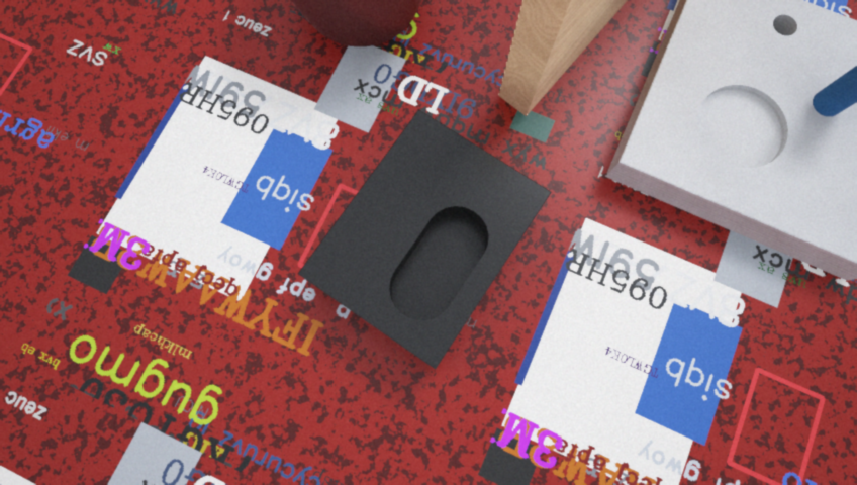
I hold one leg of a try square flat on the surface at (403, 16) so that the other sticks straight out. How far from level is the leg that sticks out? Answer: 13°
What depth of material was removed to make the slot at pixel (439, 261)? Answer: 1.6cm
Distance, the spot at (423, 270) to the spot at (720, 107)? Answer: 19.1cm
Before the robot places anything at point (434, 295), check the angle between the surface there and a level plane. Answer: 0°
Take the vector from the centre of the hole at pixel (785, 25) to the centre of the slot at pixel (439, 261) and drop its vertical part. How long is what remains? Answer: 24.4cm
